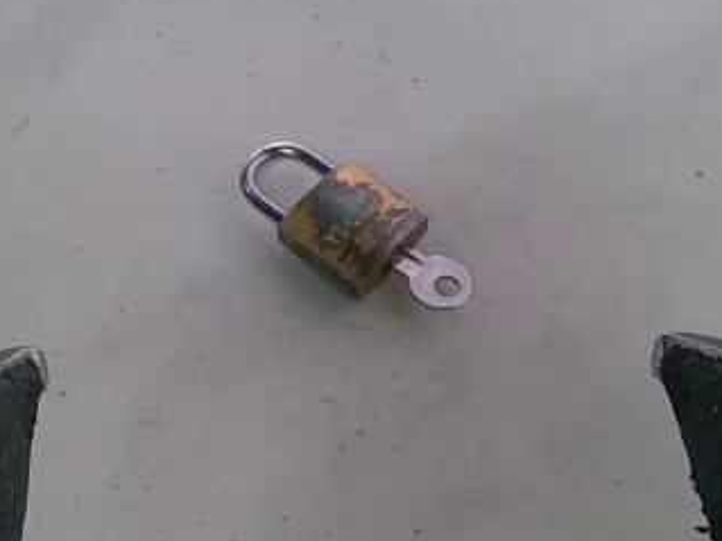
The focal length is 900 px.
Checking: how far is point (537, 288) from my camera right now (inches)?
~7.6 inches
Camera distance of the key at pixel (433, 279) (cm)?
~19.1 centimeters
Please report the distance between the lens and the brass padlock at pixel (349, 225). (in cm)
~19.1 centimeters
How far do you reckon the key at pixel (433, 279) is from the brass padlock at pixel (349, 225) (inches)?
~0.8 inches
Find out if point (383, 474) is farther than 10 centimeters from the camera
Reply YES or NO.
YES
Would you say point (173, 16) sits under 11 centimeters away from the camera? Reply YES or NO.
NO
